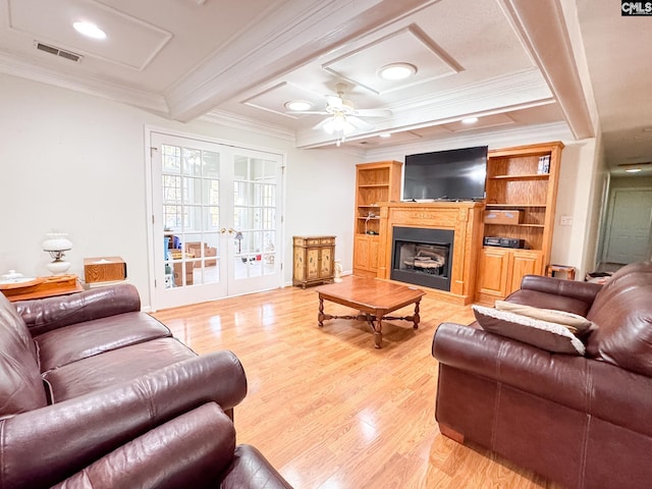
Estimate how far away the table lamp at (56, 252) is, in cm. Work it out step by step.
Edge pixels: (57, 232), (57, 274)
True span ≈ 37.8 cm
Apparent span = 274 − 232 = 42 px
Focal length ≈ 310 px
Distance = focal length × true span / apparent span = 310 × 37.8 / 42 = 279.0 cm
